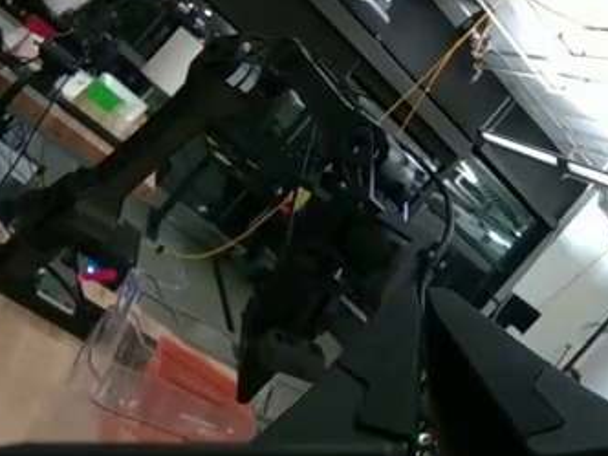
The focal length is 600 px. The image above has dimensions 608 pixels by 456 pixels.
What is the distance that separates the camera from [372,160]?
0.49 metres

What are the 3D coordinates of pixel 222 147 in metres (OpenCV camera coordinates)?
(-0.512, -0.523, 3.952)

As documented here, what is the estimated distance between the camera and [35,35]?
5.441ft

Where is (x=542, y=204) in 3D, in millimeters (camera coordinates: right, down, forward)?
(1976, -197, 4732)

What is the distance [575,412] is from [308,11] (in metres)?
4.67

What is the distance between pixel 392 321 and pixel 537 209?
5.03 metres

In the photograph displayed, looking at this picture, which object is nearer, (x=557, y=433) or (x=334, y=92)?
(x=557, y=433)

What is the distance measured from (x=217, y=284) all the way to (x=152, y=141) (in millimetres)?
3249

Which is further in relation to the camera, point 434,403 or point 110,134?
point 110,134

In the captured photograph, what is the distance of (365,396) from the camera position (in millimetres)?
66

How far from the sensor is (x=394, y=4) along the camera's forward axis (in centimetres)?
438.4

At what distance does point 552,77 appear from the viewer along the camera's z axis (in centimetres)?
390.1

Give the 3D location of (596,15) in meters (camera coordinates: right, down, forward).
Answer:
(1.666, -1.214, 3.203)

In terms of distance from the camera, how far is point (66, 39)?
59.59 inches

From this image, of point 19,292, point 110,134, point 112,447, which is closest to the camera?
point 112,447

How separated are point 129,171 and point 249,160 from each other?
127.24 inches

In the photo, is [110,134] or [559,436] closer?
[559,436]

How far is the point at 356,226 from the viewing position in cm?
49.9

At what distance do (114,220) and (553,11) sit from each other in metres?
3.53

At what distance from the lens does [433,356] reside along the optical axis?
0.09m

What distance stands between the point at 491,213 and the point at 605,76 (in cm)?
152.2

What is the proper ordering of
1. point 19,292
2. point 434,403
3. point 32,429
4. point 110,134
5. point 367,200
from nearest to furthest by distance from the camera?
point 434,403
point 367,200
point 32,429
point 19,292
point 110,134

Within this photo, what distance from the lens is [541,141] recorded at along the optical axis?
182.44 inches
